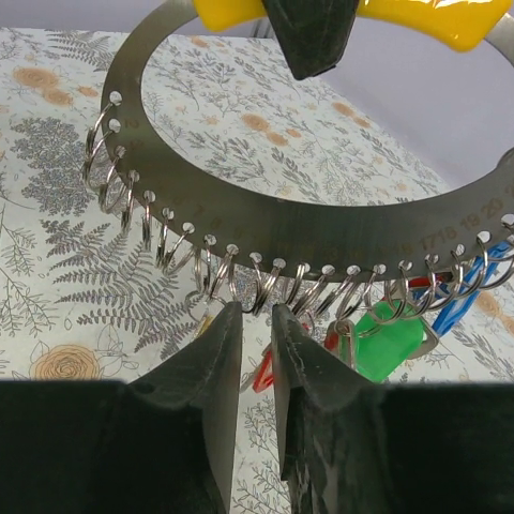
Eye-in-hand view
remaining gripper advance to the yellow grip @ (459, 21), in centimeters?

Approx. 3.5 cm

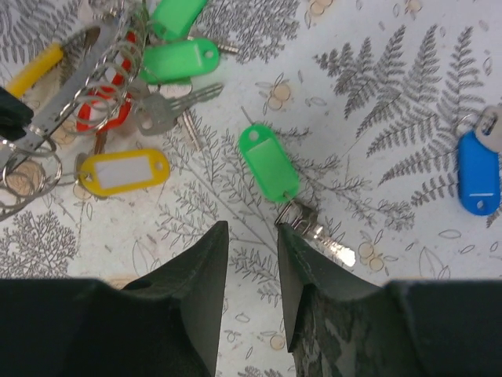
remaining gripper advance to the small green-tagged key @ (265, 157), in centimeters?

Approx. 4.8 cm

